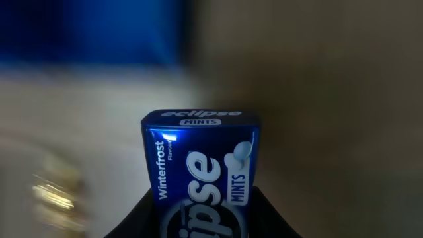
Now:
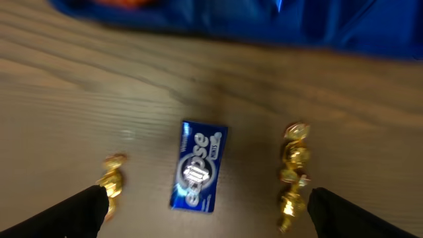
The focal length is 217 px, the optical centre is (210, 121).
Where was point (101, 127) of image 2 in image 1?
out of view
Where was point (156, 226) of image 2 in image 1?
out of view
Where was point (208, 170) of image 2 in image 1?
moved
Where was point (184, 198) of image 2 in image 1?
out of view
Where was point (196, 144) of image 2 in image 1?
moved
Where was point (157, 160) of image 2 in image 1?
out of view
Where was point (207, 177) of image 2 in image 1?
out of view
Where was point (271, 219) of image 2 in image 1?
out of view
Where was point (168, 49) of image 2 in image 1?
out of view
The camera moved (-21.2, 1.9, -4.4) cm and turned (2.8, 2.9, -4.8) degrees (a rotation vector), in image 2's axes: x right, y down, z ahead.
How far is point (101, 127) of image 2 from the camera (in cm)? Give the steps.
In image 1: out of view, so can't triangulate
Estimated depth ≈ 19.7 cm
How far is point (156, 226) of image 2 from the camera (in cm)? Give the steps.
In image 1: out of view, so can't triangulate
Estimated depth ≈ 20.4 cm
